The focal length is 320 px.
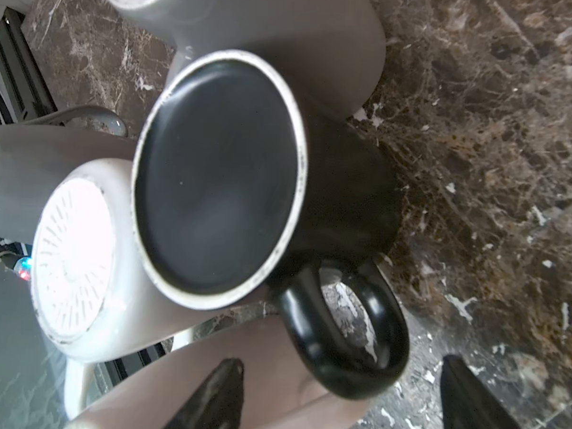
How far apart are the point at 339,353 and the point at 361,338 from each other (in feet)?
0.280

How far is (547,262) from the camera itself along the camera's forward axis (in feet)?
0.406

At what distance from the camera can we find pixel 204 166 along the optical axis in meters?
0.112

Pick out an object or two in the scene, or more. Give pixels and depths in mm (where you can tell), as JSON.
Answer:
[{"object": "pink mug", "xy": [270, 383], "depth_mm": 155}, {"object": "black mug", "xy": [220, 176], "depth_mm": 108}, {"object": "handle", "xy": [348, 376]}]

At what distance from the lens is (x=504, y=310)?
0.133 meters

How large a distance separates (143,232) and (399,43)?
0.157 m

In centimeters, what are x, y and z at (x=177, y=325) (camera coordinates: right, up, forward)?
(-5.2, -5.2, 17.7)

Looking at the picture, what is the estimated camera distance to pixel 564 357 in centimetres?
11.9

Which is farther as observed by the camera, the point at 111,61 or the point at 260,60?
the point at 111,61

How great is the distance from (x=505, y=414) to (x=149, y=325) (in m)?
0.144

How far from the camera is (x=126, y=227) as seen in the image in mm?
152

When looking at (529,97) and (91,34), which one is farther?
(91,34)

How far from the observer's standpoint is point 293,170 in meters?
0.091

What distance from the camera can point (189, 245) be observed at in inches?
4.42

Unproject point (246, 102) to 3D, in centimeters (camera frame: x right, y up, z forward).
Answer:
(-1.2, 3.4, 10.5)

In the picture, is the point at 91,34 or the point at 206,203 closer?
the point at 206,203

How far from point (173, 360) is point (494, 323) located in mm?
146

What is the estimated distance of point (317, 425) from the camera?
0.128 meters
